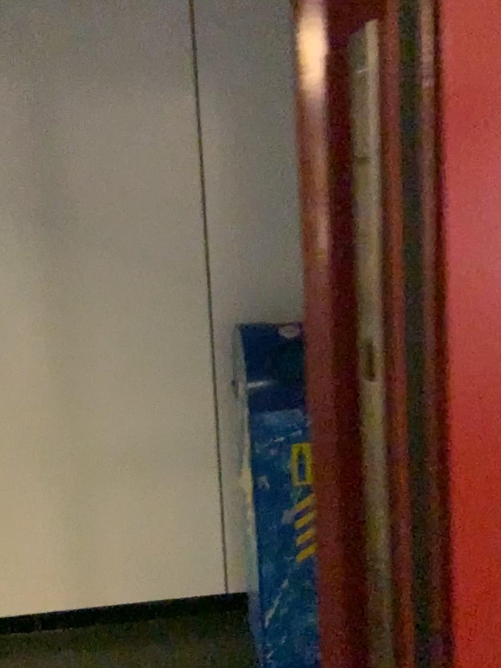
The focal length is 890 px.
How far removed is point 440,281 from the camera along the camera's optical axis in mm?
285

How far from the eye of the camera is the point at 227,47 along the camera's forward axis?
288 centimetres

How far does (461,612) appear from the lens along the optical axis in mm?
308

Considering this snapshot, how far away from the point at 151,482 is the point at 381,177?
2.87 m

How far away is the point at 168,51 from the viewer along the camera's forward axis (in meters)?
2.85

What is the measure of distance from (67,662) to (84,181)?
155 centimetres

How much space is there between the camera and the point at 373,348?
1.04ft

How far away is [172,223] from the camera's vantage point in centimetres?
294

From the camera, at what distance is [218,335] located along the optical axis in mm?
3029

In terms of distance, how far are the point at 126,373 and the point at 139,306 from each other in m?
0.23

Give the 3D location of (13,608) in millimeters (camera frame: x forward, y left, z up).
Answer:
(3124, 816, -944)

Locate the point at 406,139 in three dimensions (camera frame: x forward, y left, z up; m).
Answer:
(0.29, -0.05, 0.06)

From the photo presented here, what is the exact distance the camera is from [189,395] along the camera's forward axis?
3.04 m

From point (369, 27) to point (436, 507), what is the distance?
0.16 metres

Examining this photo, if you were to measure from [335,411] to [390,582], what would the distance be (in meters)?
0.07

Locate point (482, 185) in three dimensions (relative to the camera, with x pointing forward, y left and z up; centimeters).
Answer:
(28, -7, 5)

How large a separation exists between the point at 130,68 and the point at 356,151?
2691 millimetres

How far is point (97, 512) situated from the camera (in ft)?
10.1
